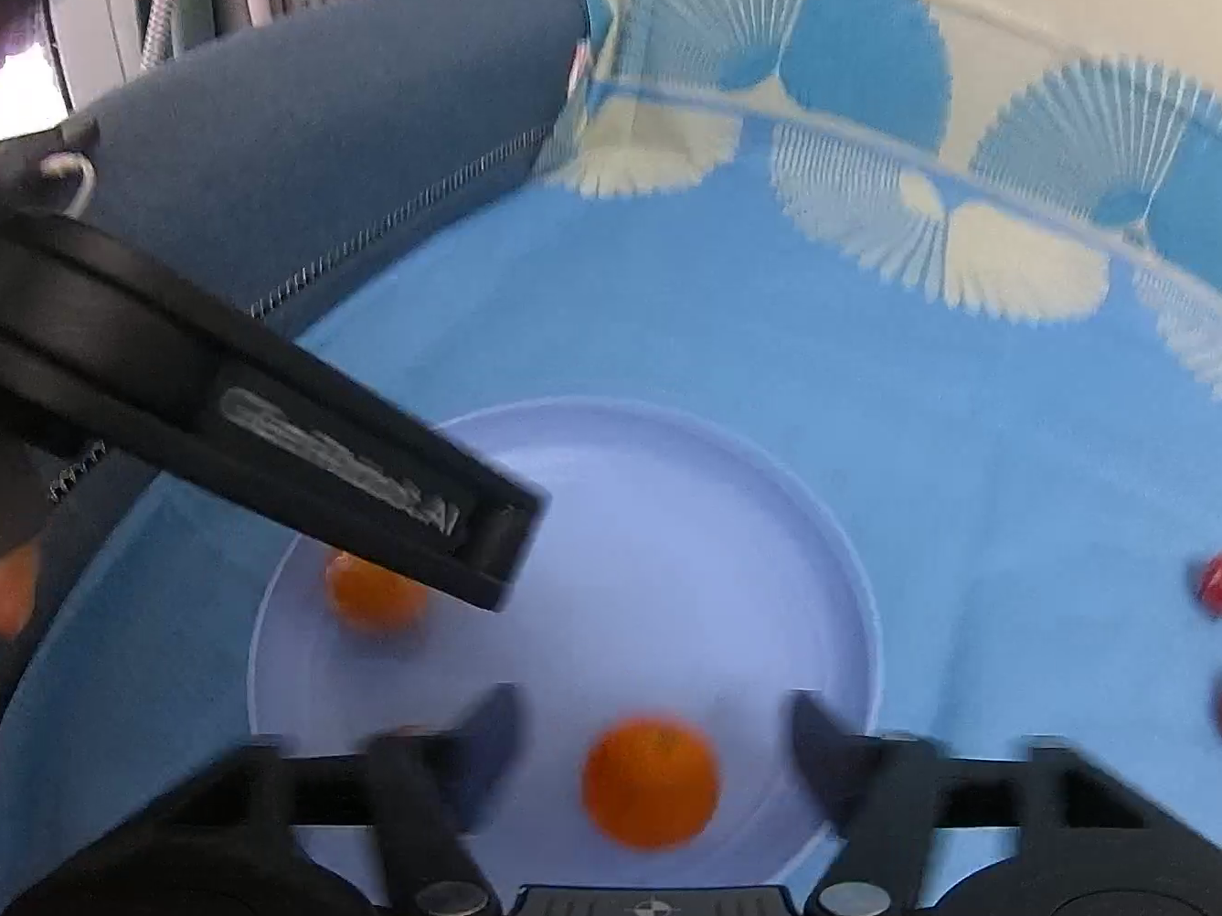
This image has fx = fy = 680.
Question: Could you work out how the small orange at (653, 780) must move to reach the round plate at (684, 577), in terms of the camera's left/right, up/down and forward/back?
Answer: Right by 1.1 cm, up by 5.0 cm, forward by 6.9 cm.

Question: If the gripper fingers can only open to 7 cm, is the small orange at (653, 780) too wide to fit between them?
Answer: No.

